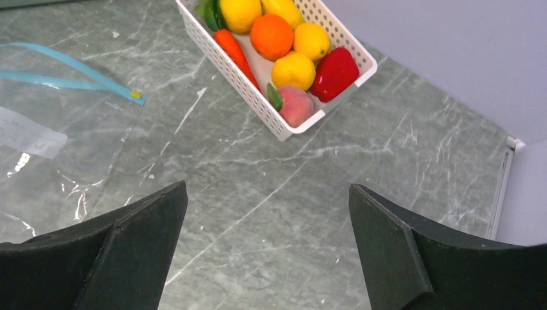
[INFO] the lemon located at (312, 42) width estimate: 70 mm
